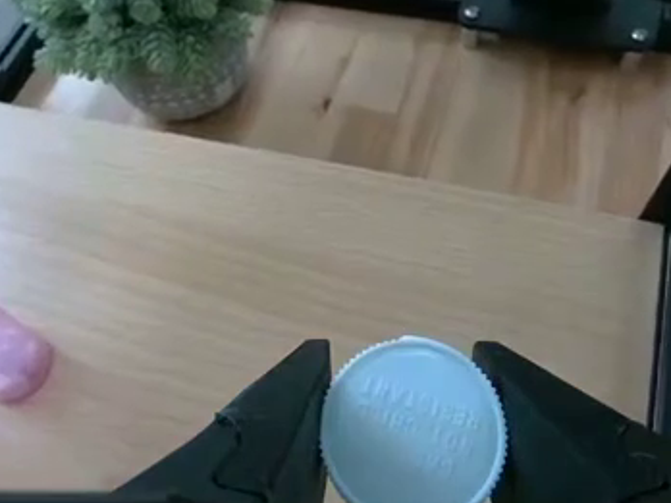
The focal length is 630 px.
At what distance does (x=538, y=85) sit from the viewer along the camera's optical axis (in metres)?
0.40

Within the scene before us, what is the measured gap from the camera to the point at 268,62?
1.447 feet

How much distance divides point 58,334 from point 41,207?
5.2cm

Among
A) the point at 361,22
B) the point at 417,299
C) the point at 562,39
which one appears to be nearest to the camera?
the point at 417,299

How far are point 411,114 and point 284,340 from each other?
0.841 ft

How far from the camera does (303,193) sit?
0.21 meters

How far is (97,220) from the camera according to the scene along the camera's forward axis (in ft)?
0.71

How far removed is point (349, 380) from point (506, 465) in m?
0.03

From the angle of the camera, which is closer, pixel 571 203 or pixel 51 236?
pixel 51 236

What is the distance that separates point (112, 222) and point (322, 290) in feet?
0.26

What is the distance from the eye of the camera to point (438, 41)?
430 mm

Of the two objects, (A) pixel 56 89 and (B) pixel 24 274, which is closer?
(B) pixel 24 274

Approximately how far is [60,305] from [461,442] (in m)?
0.15

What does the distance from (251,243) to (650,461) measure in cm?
15.4

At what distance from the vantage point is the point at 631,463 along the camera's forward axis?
6.2 centimetres

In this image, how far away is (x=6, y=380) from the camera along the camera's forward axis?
18.1 centimetres

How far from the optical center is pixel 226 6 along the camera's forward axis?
35.2cm

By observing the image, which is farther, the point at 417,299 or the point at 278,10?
the point at 278,10

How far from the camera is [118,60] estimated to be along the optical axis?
0.34m

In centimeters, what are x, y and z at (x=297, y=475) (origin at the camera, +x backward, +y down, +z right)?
(-7.1, 2.5, -0.4)

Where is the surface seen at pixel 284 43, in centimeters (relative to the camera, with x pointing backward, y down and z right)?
(-44.9, -14.8, -3.6)

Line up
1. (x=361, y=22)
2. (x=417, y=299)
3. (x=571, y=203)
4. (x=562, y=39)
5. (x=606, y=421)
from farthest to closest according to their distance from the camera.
(x=361, y=22), (x=562, y=39), (x=571, y=203), (x=417, y=299), (x=606, y=421)

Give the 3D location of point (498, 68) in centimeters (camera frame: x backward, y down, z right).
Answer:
(-41.2, -12.1, 10.8)
